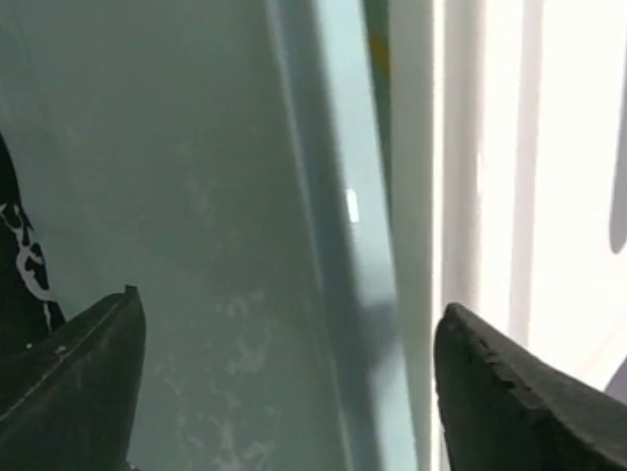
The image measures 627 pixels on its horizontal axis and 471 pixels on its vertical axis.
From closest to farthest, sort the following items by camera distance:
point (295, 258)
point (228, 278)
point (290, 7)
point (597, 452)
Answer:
point (597, 452), point (290, 7), point (295, 258), point (228, 278)

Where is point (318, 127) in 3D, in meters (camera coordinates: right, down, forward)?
(0.001, -0.018, 0.127)

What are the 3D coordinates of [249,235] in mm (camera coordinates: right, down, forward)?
(-13, 0, 153)

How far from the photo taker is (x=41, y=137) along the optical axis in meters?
0.207

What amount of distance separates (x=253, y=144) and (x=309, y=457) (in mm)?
74

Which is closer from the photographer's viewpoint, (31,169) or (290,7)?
(290,7)

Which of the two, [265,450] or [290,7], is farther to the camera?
[265,450]

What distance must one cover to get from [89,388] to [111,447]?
0.016 m

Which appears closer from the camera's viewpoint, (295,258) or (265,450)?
(295,258)

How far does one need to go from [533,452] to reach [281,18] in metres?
0.075

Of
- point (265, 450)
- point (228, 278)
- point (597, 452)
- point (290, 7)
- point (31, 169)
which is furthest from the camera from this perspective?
point (31, 169)

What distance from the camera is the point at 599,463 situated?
0.071 metres

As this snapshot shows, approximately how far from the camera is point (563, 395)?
0.094 meters

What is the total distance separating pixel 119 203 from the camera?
189mm

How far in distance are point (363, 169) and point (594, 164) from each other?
0.143 meters

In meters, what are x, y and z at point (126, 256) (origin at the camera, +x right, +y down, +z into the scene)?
(-0.049, 0.005, 0.199)

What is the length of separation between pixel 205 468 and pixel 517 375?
0.134m

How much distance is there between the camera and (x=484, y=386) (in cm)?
10.3

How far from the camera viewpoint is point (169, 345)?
0.201m

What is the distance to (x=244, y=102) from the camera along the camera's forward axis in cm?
13.7

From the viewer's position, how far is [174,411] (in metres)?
0.212

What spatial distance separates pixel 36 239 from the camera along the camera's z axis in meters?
0.248
